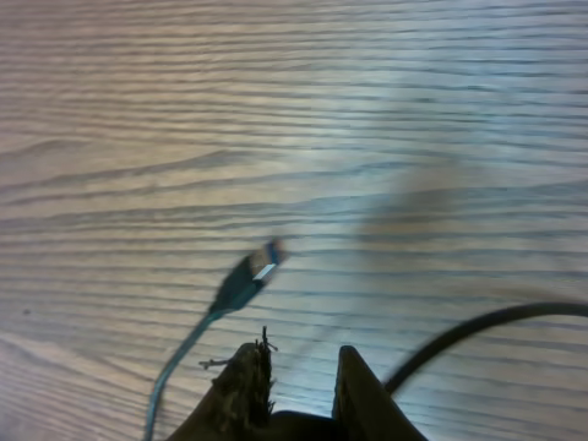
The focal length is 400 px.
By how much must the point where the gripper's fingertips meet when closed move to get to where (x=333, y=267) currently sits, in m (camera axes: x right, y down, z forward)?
(0.015, -0.013, 0.084)

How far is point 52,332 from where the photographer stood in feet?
0.776

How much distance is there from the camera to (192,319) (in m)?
0.206

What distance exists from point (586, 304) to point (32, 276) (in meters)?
0.279

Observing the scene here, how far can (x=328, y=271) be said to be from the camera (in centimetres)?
18.0

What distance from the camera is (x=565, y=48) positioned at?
0.459 ft

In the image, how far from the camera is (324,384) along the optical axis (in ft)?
0.621

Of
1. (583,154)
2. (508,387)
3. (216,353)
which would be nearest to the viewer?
(583,154)

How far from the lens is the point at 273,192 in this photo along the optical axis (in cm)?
18.2

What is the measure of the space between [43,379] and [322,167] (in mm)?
216

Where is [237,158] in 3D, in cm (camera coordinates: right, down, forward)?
(-2.6, -2.9, 18.5)

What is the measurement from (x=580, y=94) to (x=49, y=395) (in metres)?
0.314

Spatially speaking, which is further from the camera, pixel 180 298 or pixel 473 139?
pixel 180 298

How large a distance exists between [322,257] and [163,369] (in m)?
0.111

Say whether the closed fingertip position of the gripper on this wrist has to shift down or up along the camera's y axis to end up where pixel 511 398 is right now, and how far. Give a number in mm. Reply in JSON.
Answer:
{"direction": "down", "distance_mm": 41}

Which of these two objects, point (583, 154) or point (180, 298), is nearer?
point (583, 154)

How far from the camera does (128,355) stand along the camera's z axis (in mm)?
223

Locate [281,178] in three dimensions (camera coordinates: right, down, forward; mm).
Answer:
(-6, -19, 180)

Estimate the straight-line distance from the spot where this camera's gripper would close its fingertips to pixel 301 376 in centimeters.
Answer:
10.6

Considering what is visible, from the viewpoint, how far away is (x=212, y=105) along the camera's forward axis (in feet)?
0.605

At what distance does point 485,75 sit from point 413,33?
3.2 cm

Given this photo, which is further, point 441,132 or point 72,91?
point 72,91

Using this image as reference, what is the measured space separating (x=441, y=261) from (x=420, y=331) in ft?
0.107

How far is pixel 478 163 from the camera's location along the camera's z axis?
0.154 meters

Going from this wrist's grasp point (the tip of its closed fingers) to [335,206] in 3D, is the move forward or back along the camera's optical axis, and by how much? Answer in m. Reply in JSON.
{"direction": "forward", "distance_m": 0.079}

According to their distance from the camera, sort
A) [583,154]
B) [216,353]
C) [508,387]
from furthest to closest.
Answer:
[216,353] → [508,387] → [583,154]

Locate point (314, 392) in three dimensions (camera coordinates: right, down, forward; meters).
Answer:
(0.010, 0.083, 0.192)
